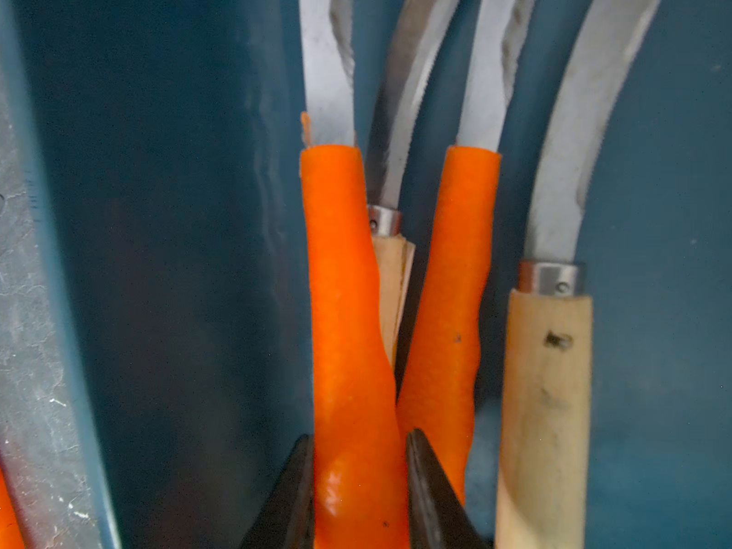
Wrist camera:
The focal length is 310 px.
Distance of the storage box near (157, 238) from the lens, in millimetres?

about 81 mm

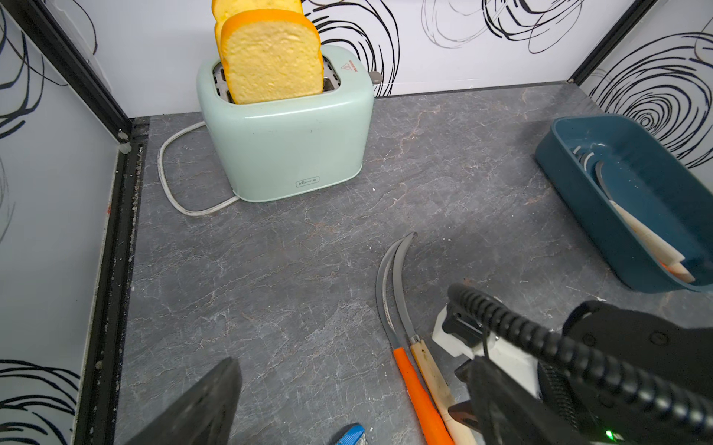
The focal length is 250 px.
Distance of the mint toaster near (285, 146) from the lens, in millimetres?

about 325 mm

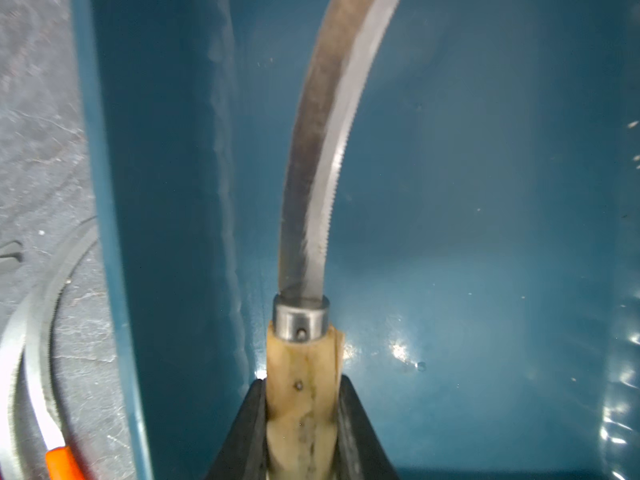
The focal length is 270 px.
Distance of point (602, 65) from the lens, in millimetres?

about 136 mm

